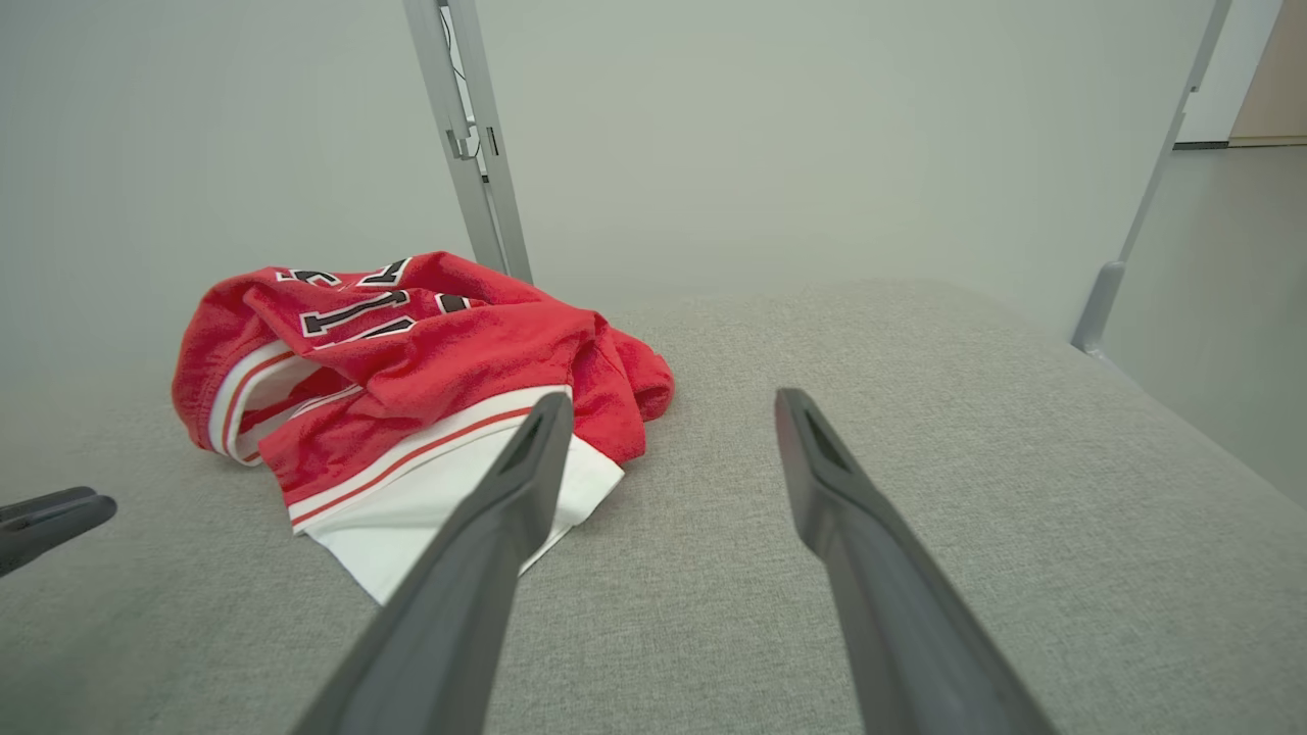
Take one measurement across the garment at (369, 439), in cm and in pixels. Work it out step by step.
Physical size ≈ 18.1 cm
Endpoints: (293, 532), (505, 276)
Apparent size = sqrt((505 - 293)^2 + (532 - 276)^2) = 332 px
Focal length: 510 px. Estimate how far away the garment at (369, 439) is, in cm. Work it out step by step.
Distance from the camera = focal length * physical size / apparent size = 510 * 18.1 / 332 = 27.8 cm
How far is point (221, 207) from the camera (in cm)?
68.5
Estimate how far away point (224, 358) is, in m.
0.269
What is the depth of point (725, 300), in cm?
48.5
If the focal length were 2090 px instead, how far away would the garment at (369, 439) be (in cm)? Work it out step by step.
Distance from the camera = focal length * physical size / apparent size = 2090 * 18.1 / 332 = 113.9 cm
